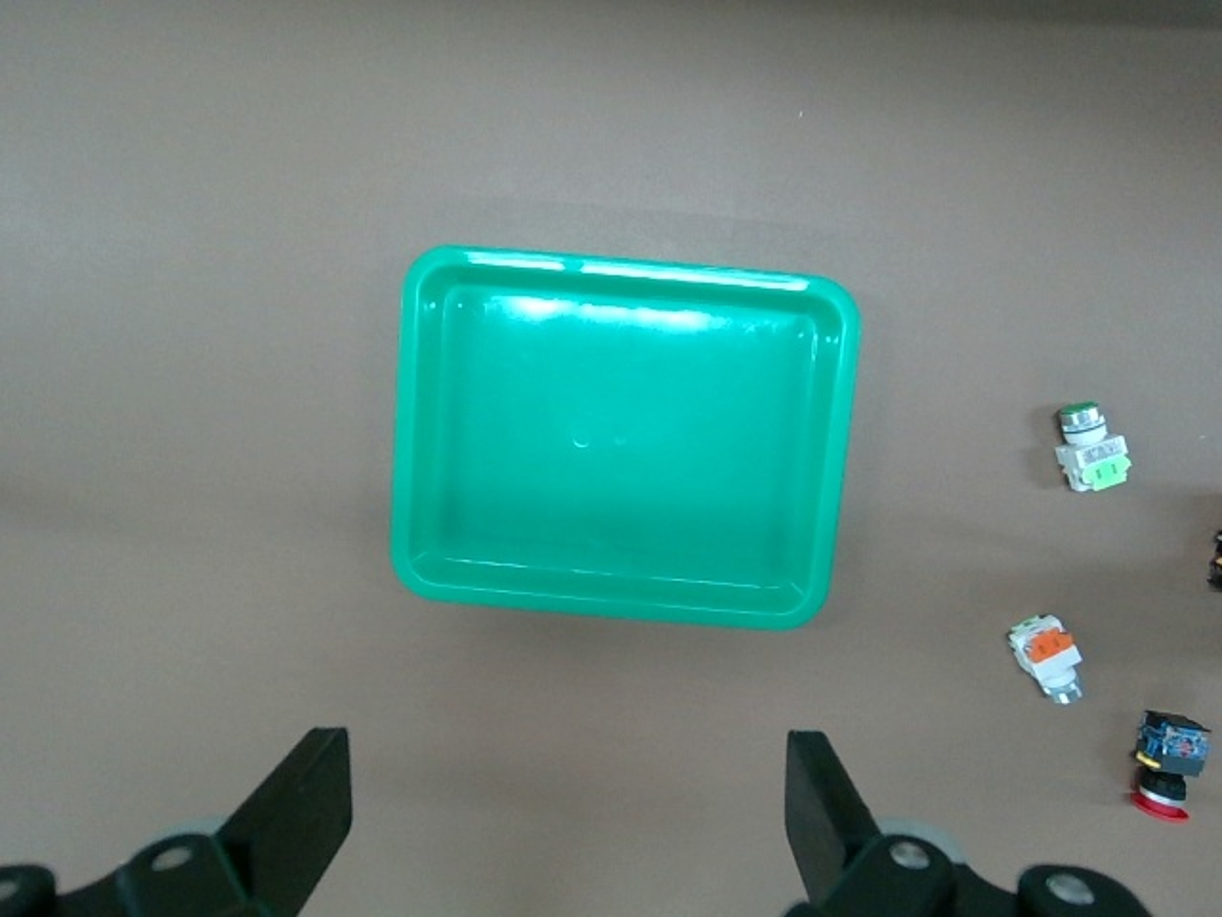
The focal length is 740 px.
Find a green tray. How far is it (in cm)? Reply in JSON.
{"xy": [611, 440], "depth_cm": 57.2}
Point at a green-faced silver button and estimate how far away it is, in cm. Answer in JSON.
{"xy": [1095, 457], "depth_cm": 54.1}
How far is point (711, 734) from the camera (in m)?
0.601
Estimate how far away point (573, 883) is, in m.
0.621
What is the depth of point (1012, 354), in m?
0.558
